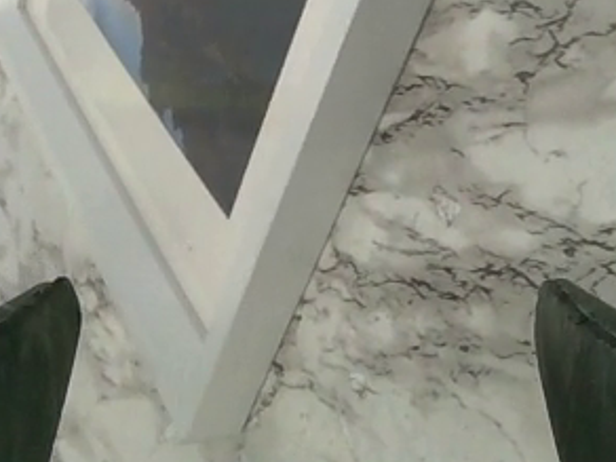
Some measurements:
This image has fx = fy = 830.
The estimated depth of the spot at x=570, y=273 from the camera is eight inches.
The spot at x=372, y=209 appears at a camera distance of ten inches.
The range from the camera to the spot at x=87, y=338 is eighteen inches.
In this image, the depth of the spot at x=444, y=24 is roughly nine inches.
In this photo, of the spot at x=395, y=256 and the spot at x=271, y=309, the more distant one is the spot at x=271, y=309.
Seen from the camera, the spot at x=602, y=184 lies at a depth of seven inches.
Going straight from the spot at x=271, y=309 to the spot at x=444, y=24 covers four inches.
